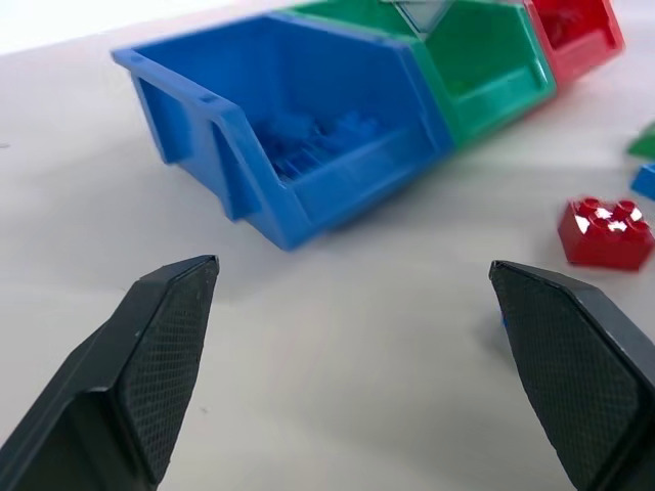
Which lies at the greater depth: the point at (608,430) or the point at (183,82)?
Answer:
the point at (183,82)
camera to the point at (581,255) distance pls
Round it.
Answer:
That's 0.19 metres.
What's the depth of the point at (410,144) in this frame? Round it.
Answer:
Somewhere near 0.22 metres.
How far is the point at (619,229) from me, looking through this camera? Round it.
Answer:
Roughly 0.19 metres from the viewpoint.
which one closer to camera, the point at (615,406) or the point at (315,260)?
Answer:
The point at (615,406) is the nearer one.
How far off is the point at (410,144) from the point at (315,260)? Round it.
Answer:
Best guess: 0.08 metres.
